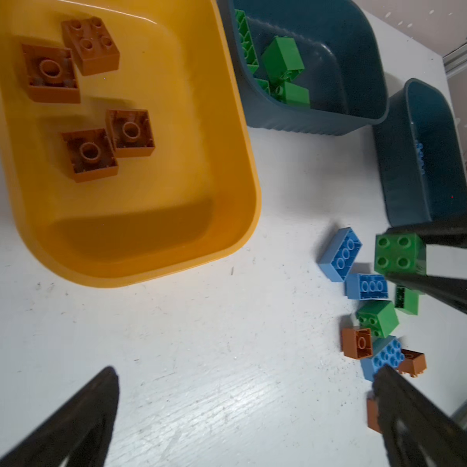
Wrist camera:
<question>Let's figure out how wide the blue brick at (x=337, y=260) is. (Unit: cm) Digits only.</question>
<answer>4.1</answer>
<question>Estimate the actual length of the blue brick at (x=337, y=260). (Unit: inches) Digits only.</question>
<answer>2.8</answer>
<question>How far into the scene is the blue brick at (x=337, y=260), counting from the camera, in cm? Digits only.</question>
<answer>32.8</answer>
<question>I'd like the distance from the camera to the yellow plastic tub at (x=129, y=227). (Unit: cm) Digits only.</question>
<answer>22.5</answer>
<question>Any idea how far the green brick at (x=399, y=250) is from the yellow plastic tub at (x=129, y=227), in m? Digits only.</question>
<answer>0.228</answer>
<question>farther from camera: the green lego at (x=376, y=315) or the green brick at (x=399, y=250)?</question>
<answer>green lego</answer>
